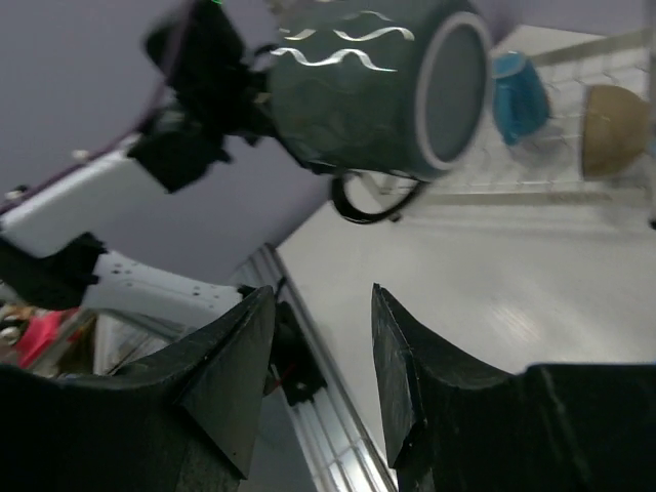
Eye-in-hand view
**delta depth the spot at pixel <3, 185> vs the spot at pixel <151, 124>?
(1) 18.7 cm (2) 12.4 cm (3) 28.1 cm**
(3)

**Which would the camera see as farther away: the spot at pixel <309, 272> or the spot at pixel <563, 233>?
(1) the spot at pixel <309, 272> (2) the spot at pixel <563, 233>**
(1)

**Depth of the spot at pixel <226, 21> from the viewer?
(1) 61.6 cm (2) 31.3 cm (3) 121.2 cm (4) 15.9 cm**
(2)

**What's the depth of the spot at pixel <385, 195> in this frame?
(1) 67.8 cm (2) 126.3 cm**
(1)

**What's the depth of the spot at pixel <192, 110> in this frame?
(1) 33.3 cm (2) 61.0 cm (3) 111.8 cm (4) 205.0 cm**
(1)

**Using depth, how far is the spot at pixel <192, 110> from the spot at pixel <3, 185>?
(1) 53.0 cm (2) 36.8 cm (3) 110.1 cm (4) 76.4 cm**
(1)

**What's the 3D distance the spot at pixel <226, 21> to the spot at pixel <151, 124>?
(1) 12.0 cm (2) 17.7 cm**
(1)

